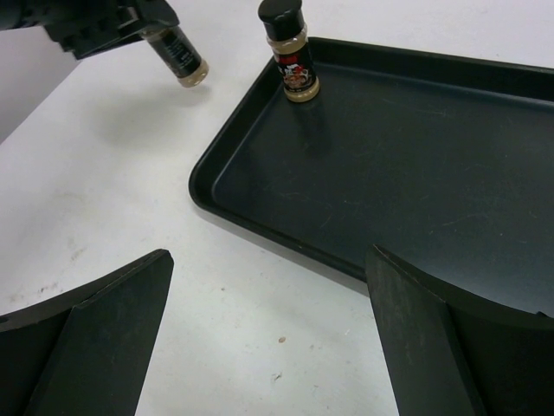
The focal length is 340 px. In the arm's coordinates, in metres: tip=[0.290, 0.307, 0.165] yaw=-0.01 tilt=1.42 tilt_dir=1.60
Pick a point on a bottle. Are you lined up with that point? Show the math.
Bottle: pixel (281, 16)
Going straight down, the gripper lands at: (322, 326)
Offset right in the image ≈ 0.004 m
Offset up in the image ≈ 0.237 m
Image right, in the arm's axes = (cos(yaw), sin(yaw)) = (cos(-0.01), sin(-0.01)) = (1.000, -0.010)
Image up, in the arm's axes = (-sin(yaw), cos(yaw)) = (0.010, 1.000)
Move = offset right * image right + offset up * image up = 0.004 * (1.000, -0.010) + 0.237 * (0.010, 1.000) = (0.006, 0.237) m
New position = tip + move = (0.290, 0.307) + (0.006, 0.237) = (0.296, 0.544) m
Distance to move = sqrt(0.006^2 + 0.237^2) = 0.237 m
Lined up (within 0.02 m)? 0.237 >= 0.02, so no
